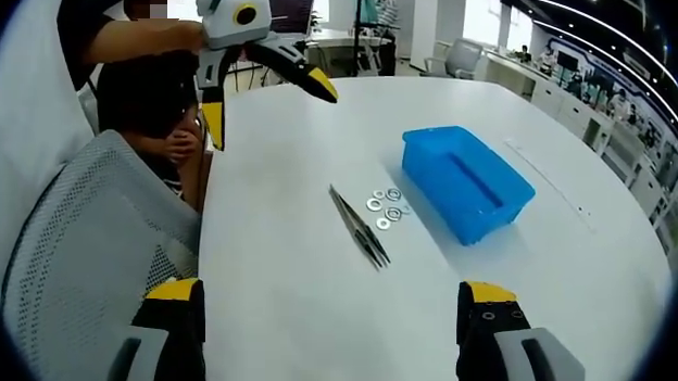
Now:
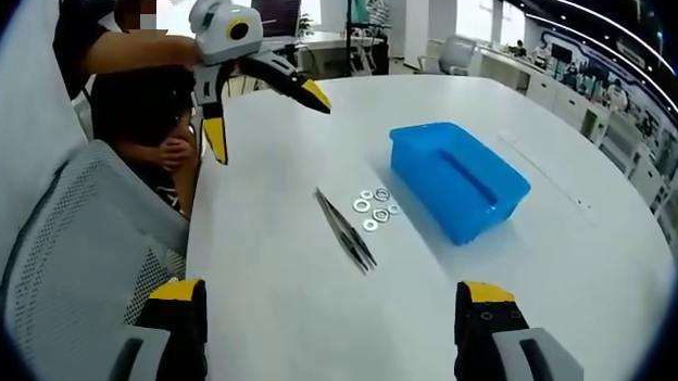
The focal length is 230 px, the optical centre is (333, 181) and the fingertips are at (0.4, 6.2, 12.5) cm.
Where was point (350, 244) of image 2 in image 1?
[365, 242]
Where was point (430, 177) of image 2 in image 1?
[442, 179]
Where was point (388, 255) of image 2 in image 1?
[400, 253]
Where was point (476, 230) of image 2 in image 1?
[482, 232]
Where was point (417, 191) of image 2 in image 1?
[427, 192]
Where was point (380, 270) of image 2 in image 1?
[393, 268]
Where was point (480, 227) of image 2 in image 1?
[486, 229]
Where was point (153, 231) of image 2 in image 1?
[165, 225]
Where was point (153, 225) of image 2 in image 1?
[165, 219]
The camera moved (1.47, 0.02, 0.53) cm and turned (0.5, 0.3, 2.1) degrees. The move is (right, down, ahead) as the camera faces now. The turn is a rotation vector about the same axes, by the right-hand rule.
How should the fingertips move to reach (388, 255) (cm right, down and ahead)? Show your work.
Same point in image 1: (400, 253)
Lens distortion: too large to triangulate
Depth by eye ~ 20.7 cm
Right of the camera ~ 5.2 cm
Down from the camera ~ 7.1 cm
Offset = (right, down, depth) - fingertips = (5.2, 7.1, 20.7) - (0.4, 6.2, 12.5) = (4.8, 0.9, 8.2) cm
Between the fingers? no
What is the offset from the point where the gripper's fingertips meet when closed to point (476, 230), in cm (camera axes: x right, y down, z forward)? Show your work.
Same point in image 1: (482, 232)
Lens distortion: too large to triangulate
Depth by eye ~ 19.1 cm
Right of the camera ~ 14.0 cm
Down from the camera ~ 4.9 cm
Offset = (right, down, depth) - fingertips = (14.0, 4.9, 19.1) - (0.4, 6.2, 12.5) = (13.6, -1.3, 6.6) cm
Between the fingers? no
